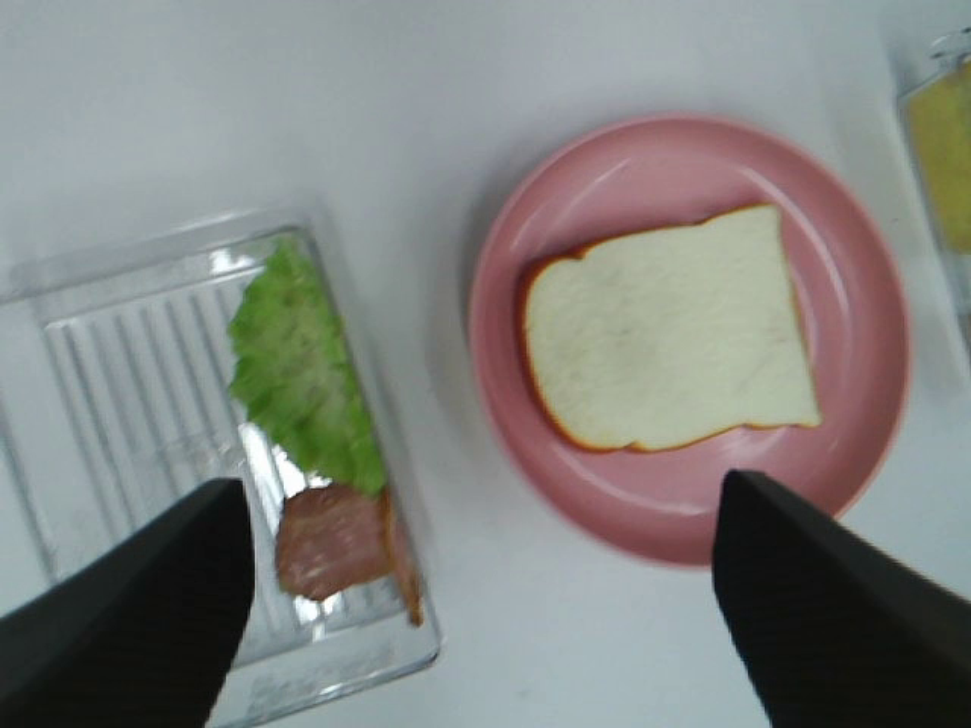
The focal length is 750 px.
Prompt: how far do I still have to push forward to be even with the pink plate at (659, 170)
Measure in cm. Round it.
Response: 26 cm forward.

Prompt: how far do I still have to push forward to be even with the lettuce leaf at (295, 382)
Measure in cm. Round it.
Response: 20 cm forward.

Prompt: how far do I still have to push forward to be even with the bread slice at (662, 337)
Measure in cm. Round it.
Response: 22 cm forward.

